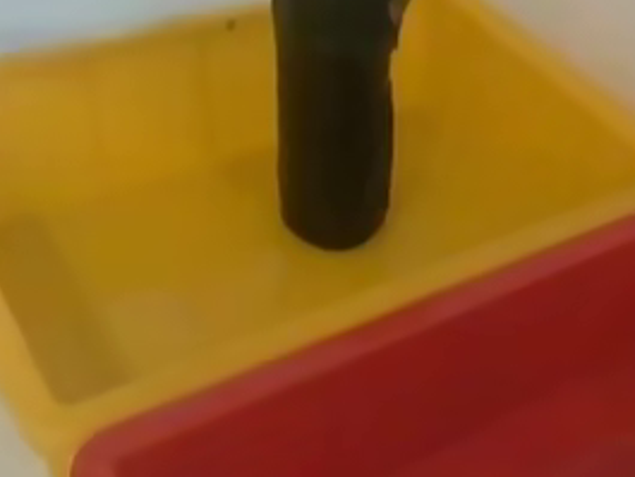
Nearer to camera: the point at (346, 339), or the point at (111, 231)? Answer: the point at (346, 339)
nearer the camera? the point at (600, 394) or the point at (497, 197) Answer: the point at (600, 394)
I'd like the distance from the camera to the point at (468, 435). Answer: about 32.6 centimeters
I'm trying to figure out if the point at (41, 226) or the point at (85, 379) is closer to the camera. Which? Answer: the point at (85, 379)
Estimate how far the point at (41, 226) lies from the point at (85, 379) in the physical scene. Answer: about 9.0 centimeters
